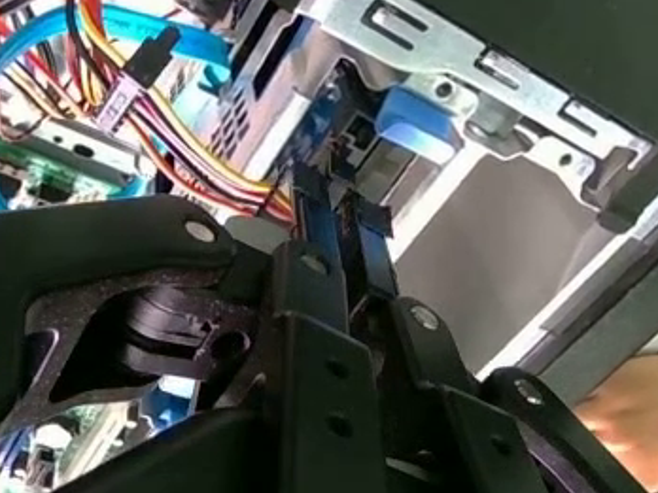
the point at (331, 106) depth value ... 6.6 in
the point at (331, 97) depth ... 6.6 in
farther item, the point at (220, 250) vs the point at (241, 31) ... The point at (241, 31)
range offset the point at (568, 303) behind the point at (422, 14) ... 2.1 in
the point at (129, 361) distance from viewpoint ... 4.1 in
